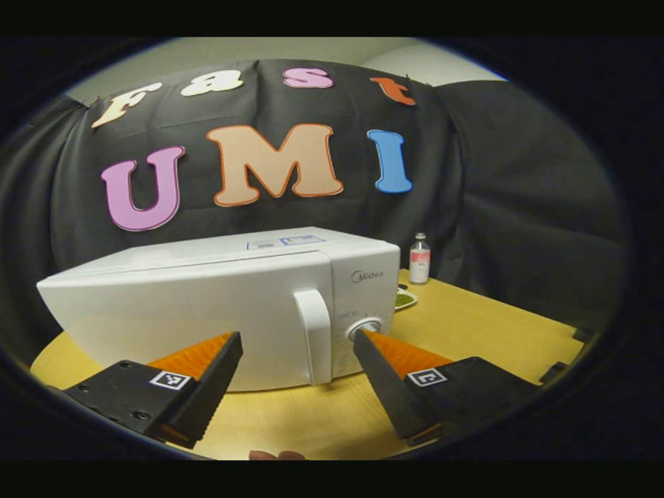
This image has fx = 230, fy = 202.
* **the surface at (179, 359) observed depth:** 0.080m
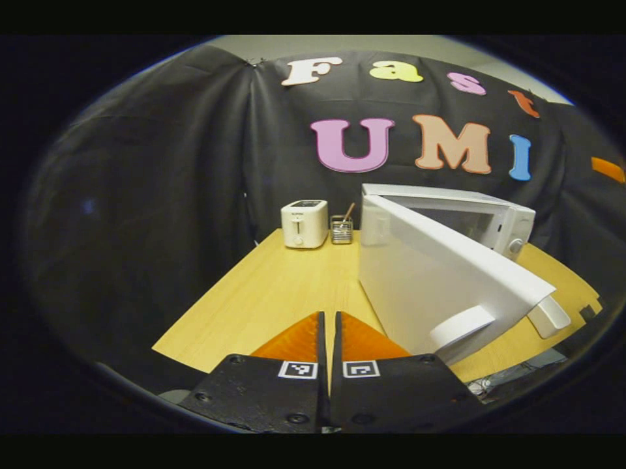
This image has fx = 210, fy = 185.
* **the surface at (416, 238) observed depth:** 0.191m
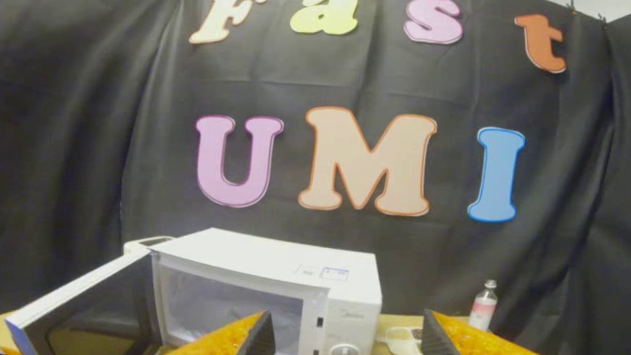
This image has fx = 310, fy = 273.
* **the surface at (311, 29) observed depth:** 0.870m
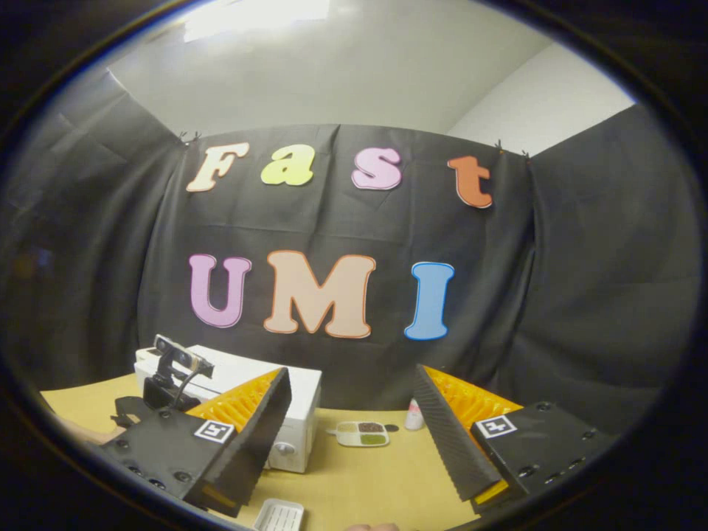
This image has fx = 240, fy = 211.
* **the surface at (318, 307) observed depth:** 0.768m
